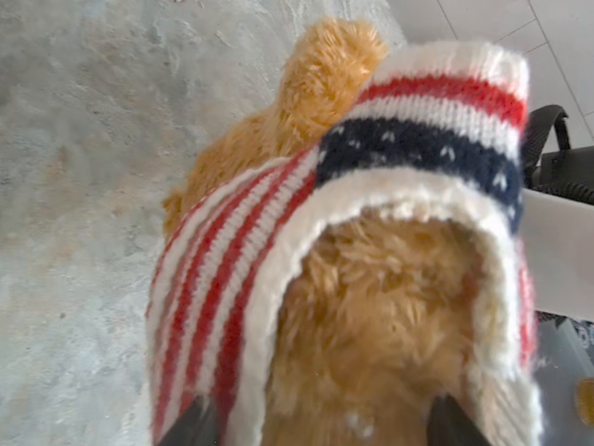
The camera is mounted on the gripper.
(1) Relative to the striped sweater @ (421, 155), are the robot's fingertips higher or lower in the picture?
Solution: The robot's fingertips are lower in the picture.
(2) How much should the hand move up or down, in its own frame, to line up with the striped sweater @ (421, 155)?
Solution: The gripper should go 5.2 cm up.
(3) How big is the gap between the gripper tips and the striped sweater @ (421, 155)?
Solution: It's 6.0 cm.
